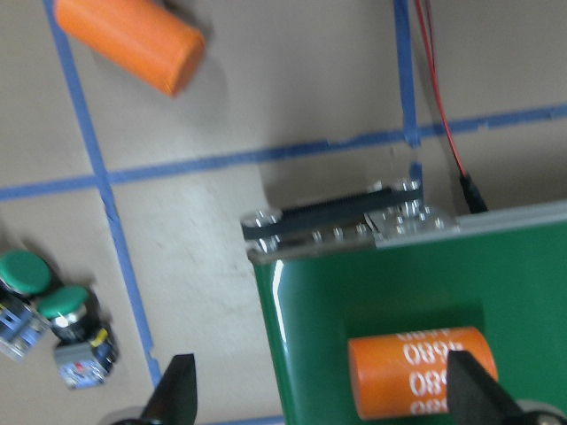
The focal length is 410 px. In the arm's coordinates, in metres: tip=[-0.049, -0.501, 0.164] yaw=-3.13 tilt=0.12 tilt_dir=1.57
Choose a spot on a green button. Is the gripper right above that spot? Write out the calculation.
Green button: at (24, 272)
Where the gripper would land: (306, 268)
Error right in the image ≈ -0.215 m
Error up in the image ≈ -0.019 m
Image right, in the arm's axes = (cos(yaw), sin(yaw)) = (cos(-3.13), sin(-3.13)) = (-1.000, -0.012)
Image up, in the arm's axes = (-sin(yaw), cos(yaw)) = (0.012, -1.000)
Move = error right · image right + error up · image up = -0.215 · (-1.000, -0.012) + (-0.019) · (0.012, -1.000) = (0.215, 0.022) m
Target = tip + move = (-0.049, -0.501) + (0.215, 0.022) = (0.166, -0.479) m
Distance to move = √(0.215² + 0.022²) = 0.216 m
Lined up (within 0.02 m)? 0.216 ≥ 0.02, so no
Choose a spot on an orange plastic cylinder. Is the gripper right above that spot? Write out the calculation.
Orange plastic cylinder: at (399, 371)
Where the gripper would land: (306, 268)
Error right in the image ≈ 0.052 m
Error up in the image ≈ -0.054 m
Image right, in the arm's axes = (cos(yaw), sin(yaw)) = (cos(-3.13), sin(-3.13)) = (-1.000, -0.012)
Image up, in the arm's axes = (-sin(yaw), cos(yaw)) = (0.012, -1.000)
Move = error right · image right + error up · image up = 0.052 · (-1.000, -0.012) + (-0.054) · (0.012, -1.000) = (-0.053, 0.053) m
Target = tip + move = (-0.049, -0.501) + (-0.053, 0.053) = (-0.102, -0.448) m
Distance to move = √((-0.053)² + 0.053²) = 0.075 m
Lined up (within 0.02 m)? 0.075 ≥ 0.02, so no
